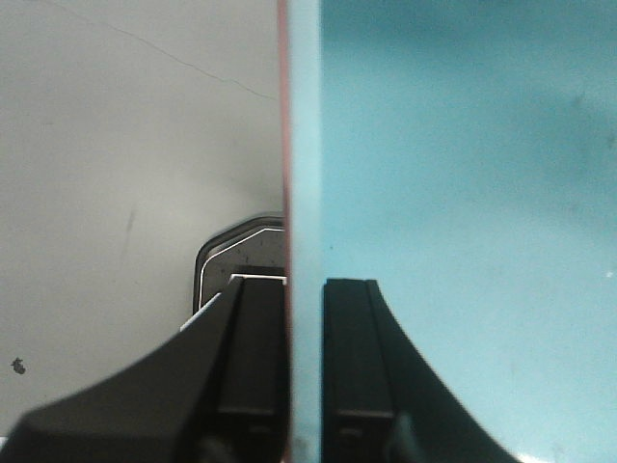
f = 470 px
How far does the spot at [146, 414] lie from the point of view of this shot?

62 mm.

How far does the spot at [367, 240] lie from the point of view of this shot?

185 mm.

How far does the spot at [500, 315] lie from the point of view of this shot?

188 mm.

